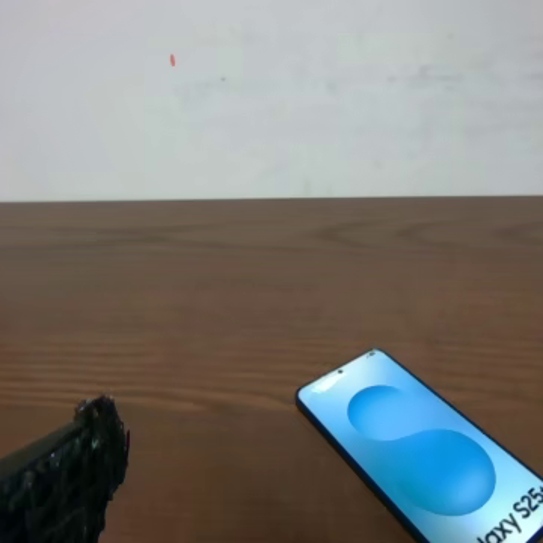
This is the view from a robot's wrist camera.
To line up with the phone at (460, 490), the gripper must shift right.
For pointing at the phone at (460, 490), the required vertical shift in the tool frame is down.
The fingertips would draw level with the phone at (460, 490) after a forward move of 11 centimeters.
